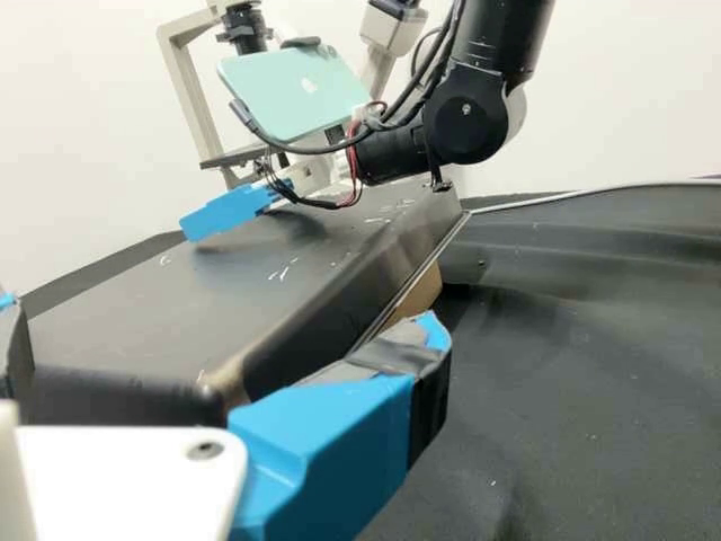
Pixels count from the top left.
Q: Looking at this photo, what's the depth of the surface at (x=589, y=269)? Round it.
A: about 47 cm
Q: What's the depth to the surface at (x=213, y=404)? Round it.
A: about 22 cm
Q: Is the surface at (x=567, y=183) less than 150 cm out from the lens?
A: yes
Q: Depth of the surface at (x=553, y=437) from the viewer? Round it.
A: about 29 cm
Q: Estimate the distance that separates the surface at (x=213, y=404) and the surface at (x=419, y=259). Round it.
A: about 22 cm
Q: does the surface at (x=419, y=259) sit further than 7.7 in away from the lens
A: yes
